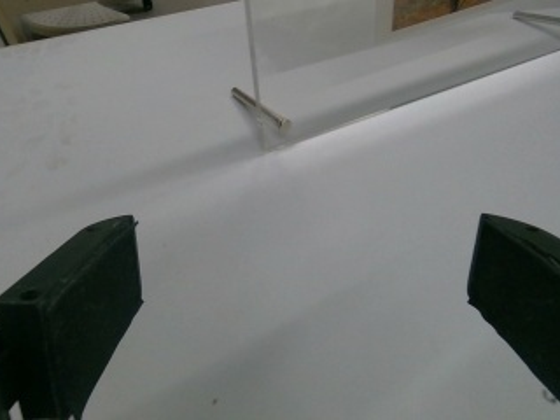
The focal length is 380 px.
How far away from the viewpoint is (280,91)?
27.6 centimetres

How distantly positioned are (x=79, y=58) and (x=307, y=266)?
0.871 ft

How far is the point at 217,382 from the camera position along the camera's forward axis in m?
0.137

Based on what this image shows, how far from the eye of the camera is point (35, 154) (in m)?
0.220

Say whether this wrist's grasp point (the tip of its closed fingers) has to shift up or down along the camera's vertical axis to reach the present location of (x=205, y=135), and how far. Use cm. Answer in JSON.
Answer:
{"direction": "up", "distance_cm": 5.4}

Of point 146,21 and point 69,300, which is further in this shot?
point 146,21

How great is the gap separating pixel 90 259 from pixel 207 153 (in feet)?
0.529

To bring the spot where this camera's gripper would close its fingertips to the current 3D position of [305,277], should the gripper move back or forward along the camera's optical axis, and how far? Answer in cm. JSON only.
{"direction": "forward", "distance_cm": 5.5}

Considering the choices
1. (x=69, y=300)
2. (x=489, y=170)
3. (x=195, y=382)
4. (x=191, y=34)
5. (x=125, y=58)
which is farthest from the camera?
(x=191, y=34)

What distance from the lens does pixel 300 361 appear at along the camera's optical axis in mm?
144

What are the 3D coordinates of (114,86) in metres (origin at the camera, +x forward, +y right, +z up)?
(0.275, -0.123, 0.091)

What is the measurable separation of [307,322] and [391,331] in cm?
3.4

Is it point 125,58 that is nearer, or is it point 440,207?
point 440,207

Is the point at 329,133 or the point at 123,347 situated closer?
the point at 123,347

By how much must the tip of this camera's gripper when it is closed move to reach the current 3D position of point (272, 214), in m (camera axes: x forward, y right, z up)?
(0.080, -0.009, 0.005)

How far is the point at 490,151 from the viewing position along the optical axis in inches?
9.32

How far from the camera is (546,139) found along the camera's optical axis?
0.812 ft

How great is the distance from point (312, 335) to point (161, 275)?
70 mm

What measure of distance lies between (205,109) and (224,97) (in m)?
0.020

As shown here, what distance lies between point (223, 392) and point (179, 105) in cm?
19.3

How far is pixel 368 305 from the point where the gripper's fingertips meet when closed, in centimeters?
6.6

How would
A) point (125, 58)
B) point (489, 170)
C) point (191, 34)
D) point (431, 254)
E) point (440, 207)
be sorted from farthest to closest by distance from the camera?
point (191, 34)
point (125, 58)
point (489, 170)
point (440, 207)
point (431, 254)

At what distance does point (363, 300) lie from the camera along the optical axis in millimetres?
163

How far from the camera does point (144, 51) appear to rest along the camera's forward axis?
314mm

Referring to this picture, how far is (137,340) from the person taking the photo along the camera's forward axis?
14.6 cm

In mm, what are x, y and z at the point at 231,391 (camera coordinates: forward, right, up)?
(135, -17, -65)

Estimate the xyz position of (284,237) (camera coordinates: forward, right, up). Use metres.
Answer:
(0.184, 0.002, -0.013)
